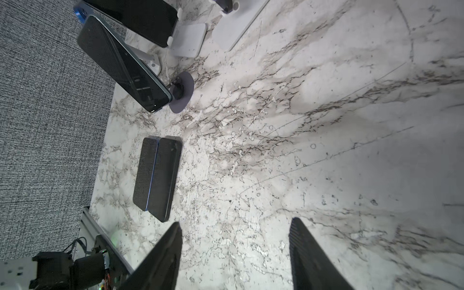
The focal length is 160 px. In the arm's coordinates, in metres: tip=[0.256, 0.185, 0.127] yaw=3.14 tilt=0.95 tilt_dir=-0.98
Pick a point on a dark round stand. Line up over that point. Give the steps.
Dark round stand: at (182, 85)
Where the gripper would land: (286, 210)
Gap right in the picture ≈ -0.188 m
Gap up in the picture ≈ 0.218 m
Picture right, in the arm's axes = (cos(yaw), sin(yaw)) = (cos(3.14), sin(3.14)) = (-1.000, 0.002)
Picture up, in the arm's axes = (-sin(yaw), cos(yaw)) = (-0.002, -1.000)
Move = gap right × picture right + gap up × picture up = -0.188 × (-1.000, 0.002) + 0.218 × (-0.002, -1.000) = (0.188, -0.218) m
New position = tip + move = (0.256, 0.185) + (0.188, -0.218) = (0.444, -0.033) m
Length of the move = √(0.188² + (-0.218)²) = 0.288 m
Lined up before the move (within 0.02 m)? 0.288 ≥ 0.02, so no
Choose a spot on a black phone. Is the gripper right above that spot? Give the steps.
Black phone: at (99, 40)
Where the gripper would land: (286, 210)
Gap right in the picture ≈ -0.198 m
Gap up in the picture ≈ 0.218 m
Picture right, in the arm's axes = (cos(yaw), sin(yaw)) = (cos(3.14), sin(3.14)) = (-1.000, 0.002)
Picture up, in the arm's axes = (-sin(yaw), cos(yaw)) = (-0.002, -1.000)
Move = gap right × picture right + gap up × picture up = -0.198 × (-1.000, 0.002) + 0.218 × (-0.002, -1.000) = (0.198, -0.218) m
New position = tip + move = (0.256, 0.185) + (0.198, -0.218) = (0.454, -0.033) m
Length of the move = √(0.198² + (-0.218)²) = 0.294 m
Lined up (within 0.02 m)? 0.294 ≥ 0.02, so no
